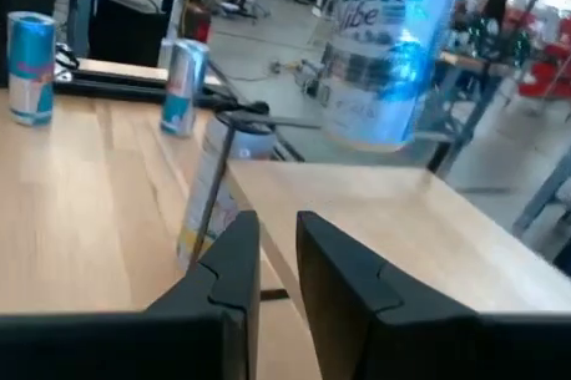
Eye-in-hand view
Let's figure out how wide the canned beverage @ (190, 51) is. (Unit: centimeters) approx. 4.9 centimeters
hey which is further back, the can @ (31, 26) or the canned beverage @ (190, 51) the canned beverage
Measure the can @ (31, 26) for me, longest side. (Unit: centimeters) approx. 13.8 centimeters
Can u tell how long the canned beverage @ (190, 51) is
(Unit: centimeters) approx. 13.7 centimeters
